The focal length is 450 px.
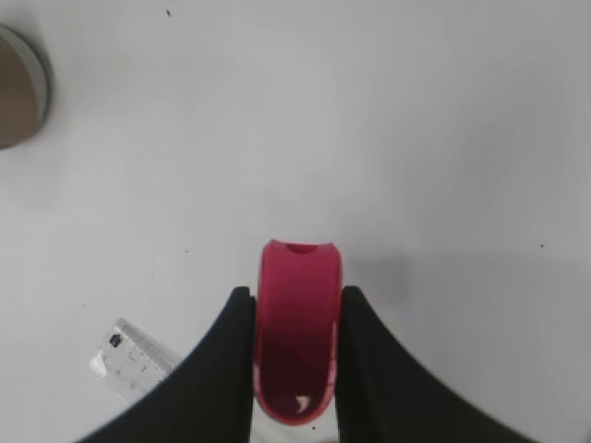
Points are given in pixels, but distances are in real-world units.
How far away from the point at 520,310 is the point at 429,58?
102 millimetres

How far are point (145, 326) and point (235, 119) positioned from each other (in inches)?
4.32

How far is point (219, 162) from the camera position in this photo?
200mm

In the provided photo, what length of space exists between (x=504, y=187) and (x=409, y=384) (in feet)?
0.391

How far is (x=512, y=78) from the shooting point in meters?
0.165

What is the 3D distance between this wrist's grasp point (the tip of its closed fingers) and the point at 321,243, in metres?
0.072

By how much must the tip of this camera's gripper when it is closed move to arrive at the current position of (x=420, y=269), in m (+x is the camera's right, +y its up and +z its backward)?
(0.051, -0.001, -0.062)

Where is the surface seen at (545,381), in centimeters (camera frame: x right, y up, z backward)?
(9.5, -6.8, -17.5)

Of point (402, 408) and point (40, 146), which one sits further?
point (40, 146)

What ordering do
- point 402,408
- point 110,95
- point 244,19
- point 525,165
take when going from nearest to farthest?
point 402,408 < point 525,165 < point 244,19 < point 110,95

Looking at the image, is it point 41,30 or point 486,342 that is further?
point 41,30

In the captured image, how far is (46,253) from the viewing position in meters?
0.231

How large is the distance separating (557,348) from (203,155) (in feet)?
0.531

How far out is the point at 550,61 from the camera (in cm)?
16.1

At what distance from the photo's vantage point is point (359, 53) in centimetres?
17.8

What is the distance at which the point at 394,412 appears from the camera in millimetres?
66

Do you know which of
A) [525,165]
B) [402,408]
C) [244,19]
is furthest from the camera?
[244,19]

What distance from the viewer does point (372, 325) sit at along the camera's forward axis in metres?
0.094

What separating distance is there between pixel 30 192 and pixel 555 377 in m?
0.249

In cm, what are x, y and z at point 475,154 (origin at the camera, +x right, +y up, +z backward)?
(6.7, 1.9, -17.2)

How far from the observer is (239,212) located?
0.657 ft

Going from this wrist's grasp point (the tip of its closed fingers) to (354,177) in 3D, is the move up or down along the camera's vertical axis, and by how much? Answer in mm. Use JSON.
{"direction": "up", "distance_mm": 36}

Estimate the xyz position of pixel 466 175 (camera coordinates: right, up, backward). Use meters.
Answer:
(0.065, 0.011, -0.174)

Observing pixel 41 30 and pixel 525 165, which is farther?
pixel 41 30

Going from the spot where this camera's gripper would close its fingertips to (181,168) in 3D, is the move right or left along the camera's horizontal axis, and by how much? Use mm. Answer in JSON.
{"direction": "left", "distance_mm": 51}

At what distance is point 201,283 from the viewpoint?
0.210 m

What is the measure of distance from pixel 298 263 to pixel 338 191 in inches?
3.40
